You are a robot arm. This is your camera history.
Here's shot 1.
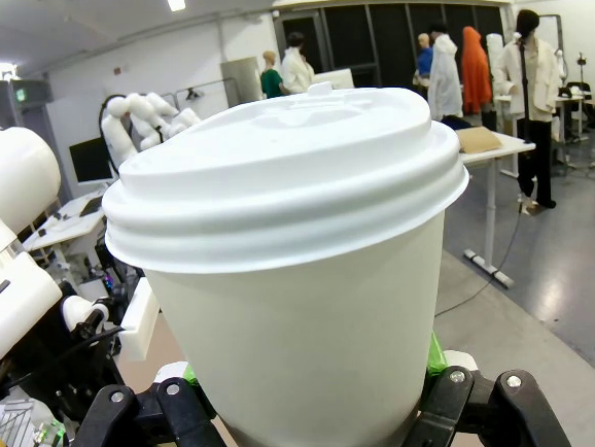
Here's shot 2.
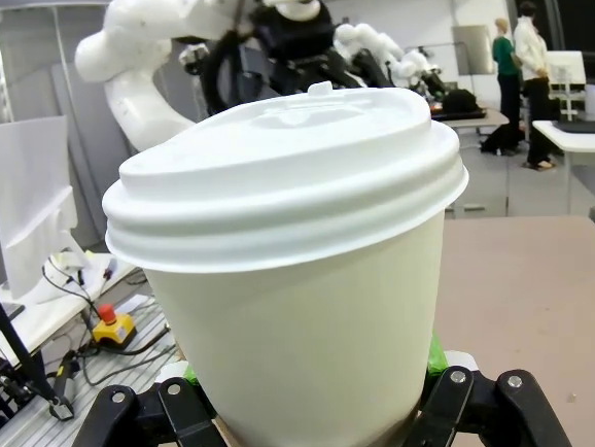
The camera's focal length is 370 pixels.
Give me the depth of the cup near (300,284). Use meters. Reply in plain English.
Approximately 0.07 metres.
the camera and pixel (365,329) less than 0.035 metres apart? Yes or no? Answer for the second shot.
No.
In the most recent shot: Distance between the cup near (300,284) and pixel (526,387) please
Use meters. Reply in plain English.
Roughly 0.08 metres in a straight line.
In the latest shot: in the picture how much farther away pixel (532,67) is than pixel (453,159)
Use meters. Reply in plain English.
Pixel (532,67) is 3.06 metres farther back.
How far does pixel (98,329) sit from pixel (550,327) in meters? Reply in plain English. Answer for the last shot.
0.89 metres
